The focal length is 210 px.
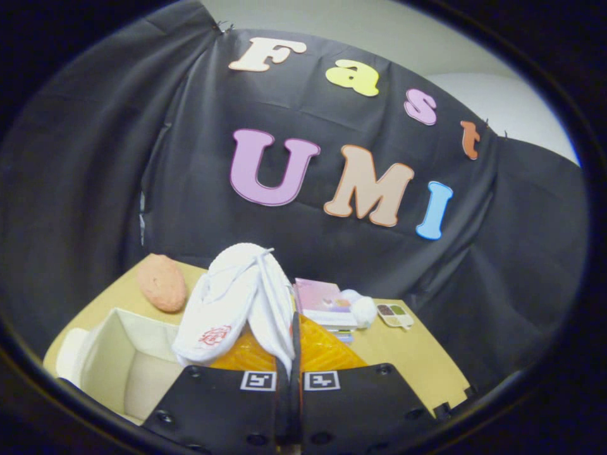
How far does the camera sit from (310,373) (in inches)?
2.46

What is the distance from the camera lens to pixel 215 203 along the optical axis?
0.732 metres

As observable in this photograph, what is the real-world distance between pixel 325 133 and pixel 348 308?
70.0cm

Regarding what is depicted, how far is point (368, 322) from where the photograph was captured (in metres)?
0.566

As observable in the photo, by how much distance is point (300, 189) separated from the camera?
76.4 cm

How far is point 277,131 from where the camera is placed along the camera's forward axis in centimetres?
68.9

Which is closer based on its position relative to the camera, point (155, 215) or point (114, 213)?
point (114, 213)

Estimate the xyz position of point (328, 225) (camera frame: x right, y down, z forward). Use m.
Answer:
(0.099, -0.010, 0.818)

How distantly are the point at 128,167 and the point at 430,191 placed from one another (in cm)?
127.1

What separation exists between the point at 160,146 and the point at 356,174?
2.584ft

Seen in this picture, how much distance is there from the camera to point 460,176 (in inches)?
32.70

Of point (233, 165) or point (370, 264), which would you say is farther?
point (370, 264)

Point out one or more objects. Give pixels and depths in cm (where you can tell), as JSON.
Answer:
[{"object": "white ball", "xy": [363, 309], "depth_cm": 57.0}, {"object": "cream storage box", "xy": [131, 361]}, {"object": "white slipper", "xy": [226, 304]}, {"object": "tan table", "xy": [413, 361], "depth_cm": 44.0}, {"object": "small paint palette", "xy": [394, 315], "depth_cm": 68.1}]

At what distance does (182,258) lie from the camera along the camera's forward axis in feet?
2.518

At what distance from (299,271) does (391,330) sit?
0.465 m

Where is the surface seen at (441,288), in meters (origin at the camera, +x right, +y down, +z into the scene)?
(0.793, 0.383, 0.941)

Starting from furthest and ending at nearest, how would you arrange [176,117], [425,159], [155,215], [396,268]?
[396,268] > [425,159] > [155,215] > [176,117]

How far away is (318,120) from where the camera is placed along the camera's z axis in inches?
27.36
